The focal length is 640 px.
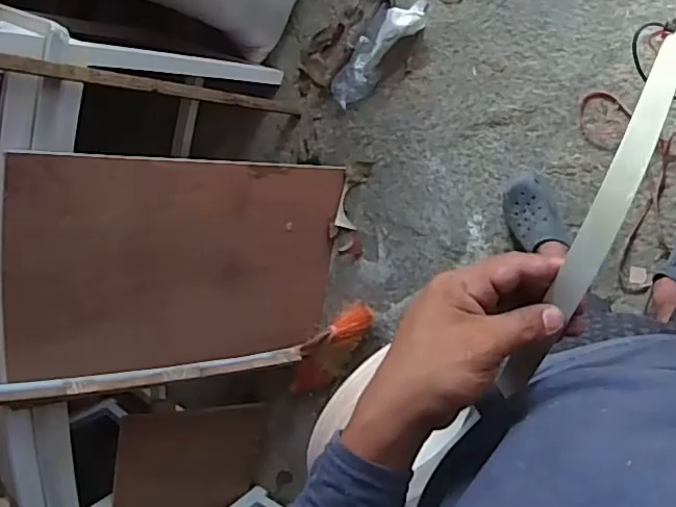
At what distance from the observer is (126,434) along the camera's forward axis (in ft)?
5.04

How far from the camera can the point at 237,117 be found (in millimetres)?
1840

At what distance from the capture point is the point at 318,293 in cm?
165.9

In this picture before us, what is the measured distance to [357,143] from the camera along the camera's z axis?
1.59 metres

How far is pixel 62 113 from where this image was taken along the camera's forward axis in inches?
42.84

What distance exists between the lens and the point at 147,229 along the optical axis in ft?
4.21

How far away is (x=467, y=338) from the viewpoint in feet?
1.21

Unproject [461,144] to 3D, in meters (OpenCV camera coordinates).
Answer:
(0.286, -0.252, 1.450)

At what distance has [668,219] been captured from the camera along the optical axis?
1240 mm

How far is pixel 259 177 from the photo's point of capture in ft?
4.69

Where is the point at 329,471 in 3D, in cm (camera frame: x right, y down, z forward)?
(-1.3, 13.4, 38.7)
